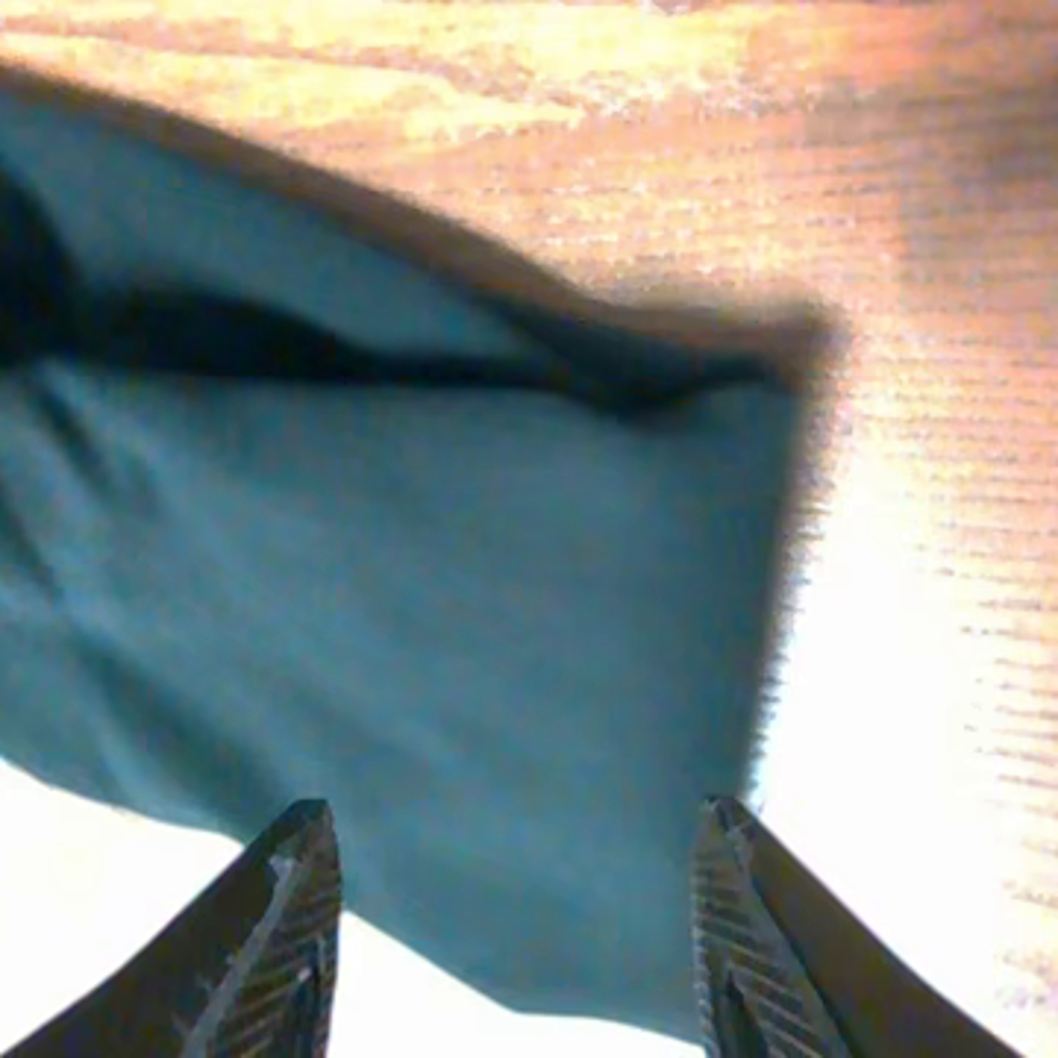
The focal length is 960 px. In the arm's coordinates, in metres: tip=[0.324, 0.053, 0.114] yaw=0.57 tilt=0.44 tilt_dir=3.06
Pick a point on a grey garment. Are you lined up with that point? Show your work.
Grey garment: pixel (389, 601)
Where the gripper would land: (718, 595)
Error right in the picture ≈ -0.079 m
Error up in the picture ≈ -0.006 m
Picture right, in the arm's axes = (cos(yaw), sin(yaw)) = (cos(0.57), sin(0.57)) = (0.842, 0.540)
Picture up, in the arm's axes = (-sin(yaw), cos(yaw)) = (-0.540, 0.842)
Move = error right × picture right + error up × picture up = -0.079 × (0.842, 0.540) + (-0.006) × (-0.540, 0.842) = (-0.063, -0.048) m
Goal = tip + move = (0.324, 0.053) + (-0.063, -0.048) = (0.261, 0.005) m
Distance to move = √((-0.063)² + (-0.048)²) = 0.079 m
Lined up (within 0.02 m)? 0.079 ≥ 0.02, so no
